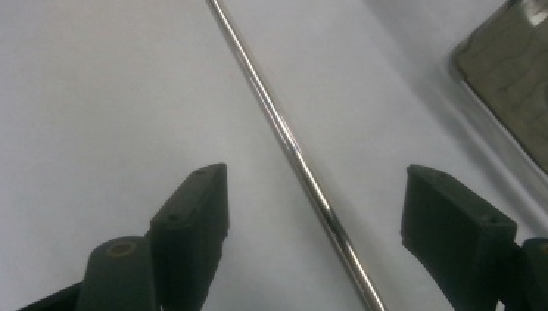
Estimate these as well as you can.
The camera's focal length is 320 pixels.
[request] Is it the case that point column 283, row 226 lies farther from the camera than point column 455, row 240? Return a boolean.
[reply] true
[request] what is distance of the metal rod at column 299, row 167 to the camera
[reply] 14.9 centimetres
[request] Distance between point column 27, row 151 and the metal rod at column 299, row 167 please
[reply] 12.6 centimetres
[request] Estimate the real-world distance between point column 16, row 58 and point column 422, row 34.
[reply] 19.5 centimetres
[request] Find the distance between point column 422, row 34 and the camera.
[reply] 15.6 centimetres
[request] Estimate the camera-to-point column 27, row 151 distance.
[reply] 15.1 centimetres
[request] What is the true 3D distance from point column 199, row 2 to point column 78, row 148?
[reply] 9.0 centimetres
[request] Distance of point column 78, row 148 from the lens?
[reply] 15.1 centimetres
